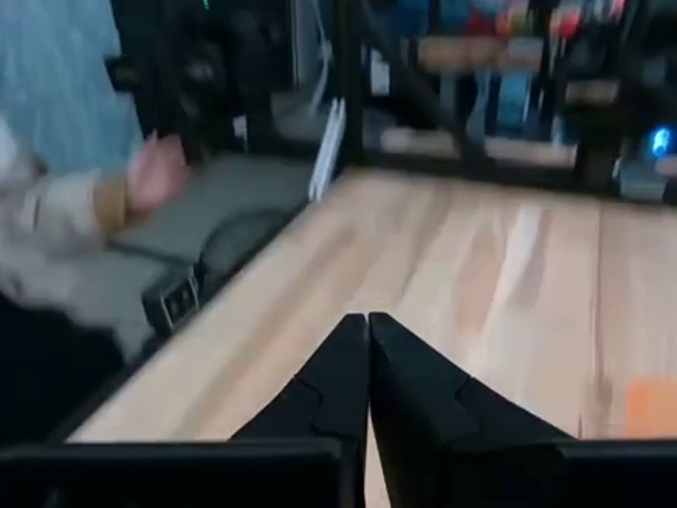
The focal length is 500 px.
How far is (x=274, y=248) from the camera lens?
2.051 feet

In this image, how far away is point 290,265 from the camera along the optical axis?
59.2 centimetres

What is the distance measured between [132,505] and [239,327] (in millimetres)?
475

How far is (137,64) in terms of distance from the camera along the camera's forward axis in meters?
0.72

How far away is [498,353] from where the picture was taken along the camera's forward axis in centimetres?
45.3

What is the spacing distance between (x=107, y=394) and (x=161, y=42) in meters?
0.52

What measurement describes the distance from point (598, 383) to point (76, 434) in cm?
42.7

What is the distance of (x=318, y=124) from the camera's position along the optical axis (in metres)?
0.92

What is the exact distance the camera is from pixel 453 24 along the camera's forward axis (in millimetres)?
1759

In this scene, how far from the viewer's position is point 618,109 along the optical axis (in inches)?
20.01

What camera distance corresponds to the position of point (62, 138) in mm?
2246

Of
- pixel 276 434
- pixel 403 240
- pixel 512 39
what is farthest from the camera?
pixel 512 39

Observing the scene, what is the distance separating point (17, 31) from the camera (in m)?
2.01

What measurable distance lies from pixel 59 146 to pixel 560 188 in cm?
222.3

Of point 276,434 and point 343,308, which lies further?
point 343,308

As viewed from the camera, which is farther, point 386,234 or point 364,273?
point 386,234

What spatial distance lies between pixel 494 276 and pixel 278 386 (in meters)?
0.27

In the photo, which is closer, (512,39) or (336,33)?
(336,33)

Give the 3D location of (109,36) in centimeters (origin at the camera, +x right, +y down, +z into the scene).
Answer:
(-111.6, -105.9, 241.0)

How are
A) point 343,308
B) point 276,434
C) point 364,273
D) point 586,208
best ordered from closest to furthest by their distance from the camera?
point 276,434 < point 343,308 < point 364,273 < point 586,208

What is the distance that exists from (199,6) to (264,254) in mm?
408

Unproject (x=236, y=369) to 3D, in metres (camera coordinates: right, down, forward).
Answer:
(-0.092, 0.103, 0.451)

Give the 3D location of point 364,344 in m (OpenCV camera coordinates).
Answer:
(0.005, 0.016, 0.089)
